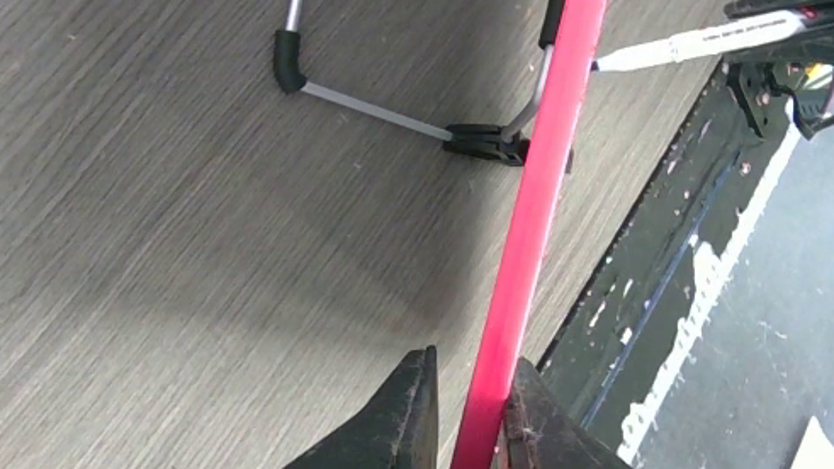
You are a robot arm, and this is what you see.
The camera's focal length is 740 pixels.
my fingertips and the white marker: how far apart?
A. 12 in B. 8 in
B. 8 in
